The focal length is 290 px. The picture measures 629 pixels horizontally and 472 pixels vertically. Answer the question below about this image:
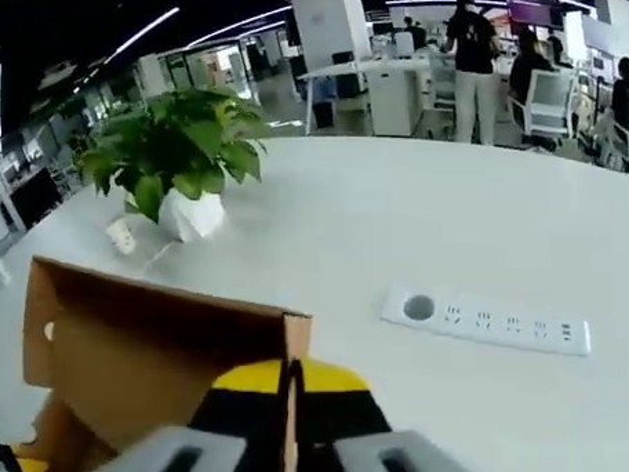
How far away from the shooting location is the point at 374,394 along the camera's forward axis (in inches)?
10.68

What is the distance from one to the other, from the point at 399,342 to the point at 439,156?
53.8 cm

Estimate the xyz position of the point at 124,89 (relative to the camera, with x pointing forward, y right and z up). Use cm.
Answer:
(453.6, -391.0, 306.5)

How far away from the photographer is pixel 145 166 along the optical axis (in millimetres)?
414

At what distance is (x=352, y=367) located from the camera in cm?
30.3

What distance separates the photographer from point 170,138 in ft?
1.370

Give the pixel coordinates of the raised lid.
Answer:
(146,345)

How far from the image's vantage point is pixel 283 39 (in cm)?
488.8

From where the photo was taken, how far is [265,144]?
990mm

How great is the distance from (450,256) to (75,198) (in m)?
1.576

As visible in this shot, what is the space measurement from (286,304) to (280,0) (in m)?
6.236

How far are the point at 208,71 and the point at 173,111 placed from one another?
6028 mm

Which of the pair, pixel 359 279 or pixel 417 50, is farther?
pixel 417 50

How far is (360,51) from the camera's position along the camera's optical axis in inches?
171.53

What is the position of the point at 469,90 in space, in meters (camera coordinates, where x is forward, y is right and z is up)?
(2.003, 1.356, 1.212)

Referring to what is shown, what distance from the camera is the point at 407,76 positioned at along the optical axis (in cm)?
250.1

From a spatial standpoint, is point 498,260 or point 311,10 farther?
point 311,10

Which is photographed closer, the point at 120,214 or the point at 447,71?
the point at 120,214
